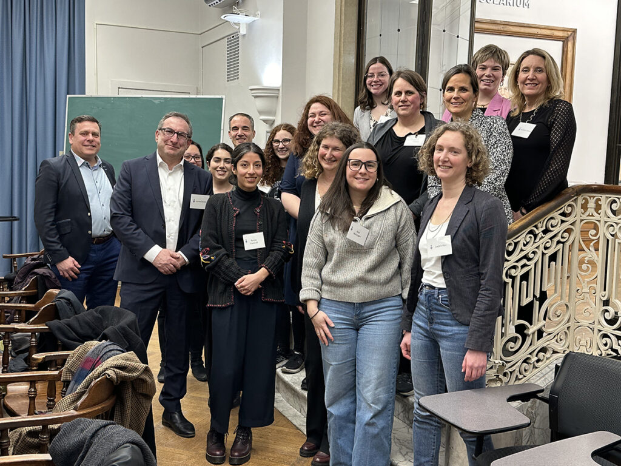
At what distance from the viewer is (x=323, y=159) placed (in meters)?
2.79

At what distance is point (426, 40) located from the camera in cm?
488

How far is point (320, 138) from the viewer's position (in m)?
2.79

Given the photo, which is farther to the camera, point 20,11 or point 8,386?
point 20,11

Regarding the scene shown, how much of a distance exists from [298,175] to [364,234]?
0.89 meters

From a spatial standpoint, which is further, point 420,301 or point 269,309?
point 269,309

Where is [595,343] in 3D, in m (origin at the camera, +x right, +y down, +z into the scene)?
(1.40, 0.54, 3.02)

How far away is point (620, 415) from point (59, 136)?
7083 mm

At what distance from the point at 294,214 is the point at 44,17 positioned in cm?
572

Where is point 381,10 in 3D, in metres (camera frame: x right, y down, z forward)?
(0.61, -1.92, 5.28)

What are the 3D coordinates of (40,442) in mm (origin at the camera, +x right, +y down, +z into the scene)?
(-827, 641, 1880)

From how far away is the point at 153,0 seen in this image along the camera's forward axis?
25.4 ft

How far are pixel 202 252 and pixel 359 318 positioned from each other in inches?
35.6

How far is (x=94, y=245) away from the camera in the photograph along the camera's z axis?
402 centimetres

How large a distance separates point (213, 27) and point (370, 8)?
2847 mm

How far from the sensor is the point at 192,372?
14.0 ft

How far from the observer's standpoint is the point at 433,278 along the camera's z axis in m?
2.26

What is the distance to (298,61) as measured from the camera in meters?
5.79

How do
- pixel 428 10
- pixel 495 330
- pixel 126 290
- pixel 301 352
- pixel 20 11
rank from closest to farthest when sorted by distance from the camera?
1. pixel 495 330
2. pixel 126 290
3. pixel 301 352
4. pixel 428 10
5. pixel 20 11

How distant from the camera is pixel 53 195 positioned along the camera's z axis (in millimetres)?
3881

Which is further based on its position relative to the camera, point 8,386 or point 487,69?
point 487,69

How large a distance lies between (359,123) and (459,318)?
1817mm

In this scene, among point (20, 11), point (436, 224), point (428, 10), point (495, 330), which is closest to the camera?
point (436, 224)
